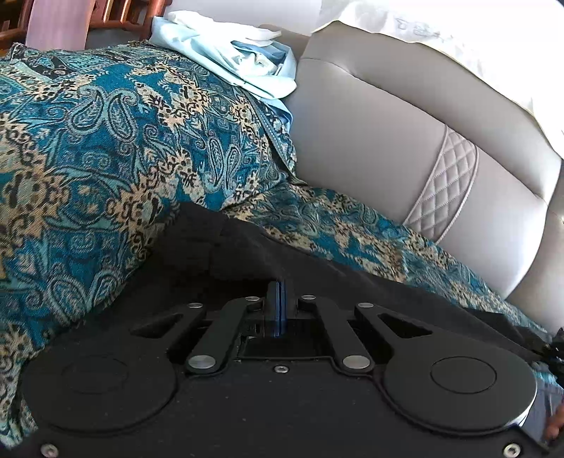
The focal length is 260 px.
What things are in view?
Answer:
A grey padded seat or sofa, teal paisley fabric, a black cloth, light blue and white cloths, and a black gripper.
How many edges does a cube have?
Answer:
A cube has 12 edges.
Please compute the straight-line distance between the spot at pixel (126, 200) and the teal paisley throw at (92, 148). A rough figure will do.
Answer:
Approximately 6 cm.
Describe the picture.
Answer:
A black gripper is in front of a dark cloth lying on teal paisley fabric, with a grey padded backrest and pale cloths behind.
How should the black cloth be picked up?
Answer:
Pinch a fold and lift gently.
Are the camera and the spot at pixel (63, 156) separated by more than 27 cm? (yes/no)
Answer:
No.
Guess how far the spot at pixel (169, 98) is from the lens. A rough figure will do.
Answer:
Approximately 27 cm.
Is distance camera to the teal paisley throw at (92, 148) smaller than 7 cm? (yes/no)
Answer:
No.
